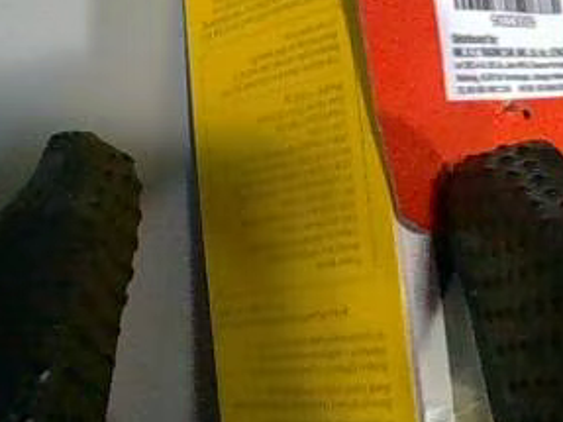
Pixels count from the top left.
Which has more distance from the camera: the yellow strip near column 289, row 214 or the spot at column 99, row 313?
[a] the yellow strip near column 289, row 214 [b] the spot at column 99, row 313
[a] the yellow strip near column 289, row 214

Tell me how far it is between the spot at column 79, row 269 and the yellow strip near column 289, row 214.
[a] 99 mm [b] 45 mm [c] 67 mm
[b] 45 mm

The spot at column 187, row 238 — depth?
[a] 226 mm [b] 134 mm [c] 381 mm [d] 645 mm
[b] 134 mm

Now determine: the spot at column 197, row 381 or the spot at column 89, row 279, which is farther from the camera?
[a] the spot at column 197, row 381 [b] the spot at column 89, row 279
[a] the spot at column 197, row 381

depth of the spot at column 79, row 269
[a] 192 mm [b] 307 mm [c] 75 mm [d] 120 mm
[c] 75 mm

